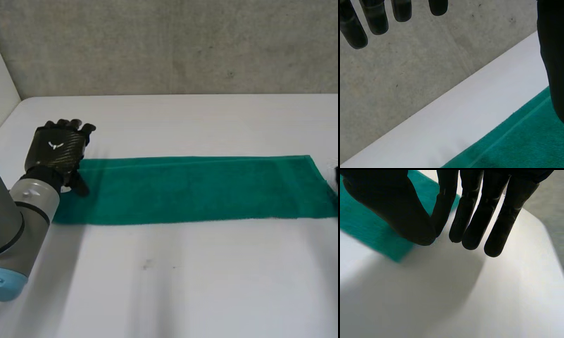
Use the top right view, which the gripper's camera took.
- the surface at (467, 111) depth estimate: 498 millimetres
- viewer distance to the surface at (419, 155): 437 millimetres
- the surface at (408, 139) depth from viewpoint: 526 millimetres
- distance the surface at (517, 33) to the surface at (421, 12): 318 millimetres
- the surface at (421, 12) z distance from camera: 648 millimetres
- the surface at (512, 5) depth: 731 millimetres
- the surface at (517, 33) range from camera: 745 millimetres
